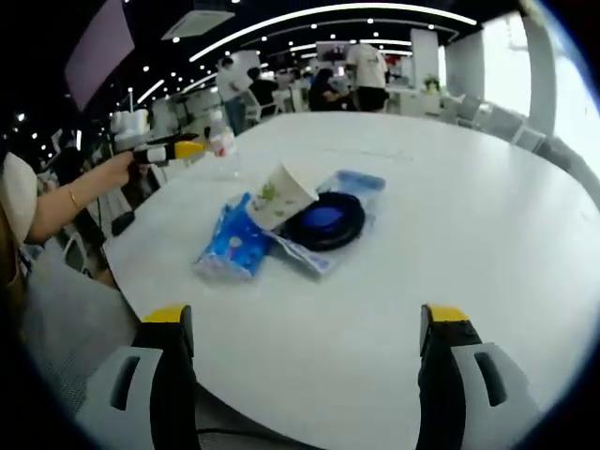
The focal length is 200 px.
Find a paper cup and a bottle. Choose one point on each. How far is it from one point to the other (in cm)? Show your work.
Paper cup: at (282, 197), depth ≈ 23.6 cm
Bottle: at (219, 136), depth ≈ 41.4 cm
Gap across the image ≈ 24.8 cm
Depth gap = 41.4 − 23.6 = 17.8 cm
Total distance = √(gap across the image² + depth gap²) = √(24.8² + 17.8²) = 30.5 cm
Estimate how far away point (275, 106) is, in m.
2.738
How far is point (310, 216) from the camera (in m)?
0.295
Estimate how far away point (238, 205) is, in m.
0.309
